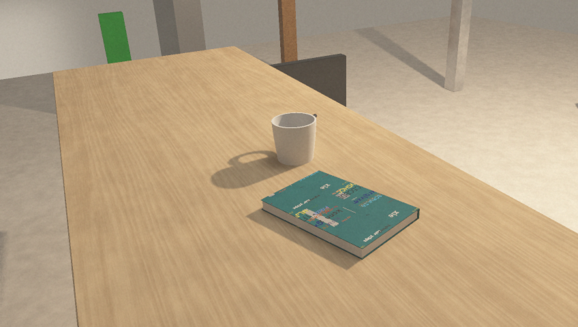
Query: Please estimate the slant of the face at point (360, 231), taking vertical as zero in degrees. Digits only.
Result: 90
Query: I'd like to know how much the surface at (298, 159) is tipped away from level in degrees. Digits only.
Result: 83
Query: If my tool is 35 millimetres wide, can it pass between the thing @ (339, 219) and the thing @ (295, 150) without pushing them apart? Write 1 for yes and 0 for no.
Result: 1
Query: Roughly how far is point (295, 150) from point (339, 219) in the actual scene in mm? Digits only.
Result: 218
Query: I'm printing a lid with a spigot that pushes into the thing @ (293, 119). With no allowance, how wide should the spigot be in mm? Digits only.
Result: 73
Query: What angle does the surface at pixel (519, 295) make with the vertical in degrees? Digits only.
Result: 90
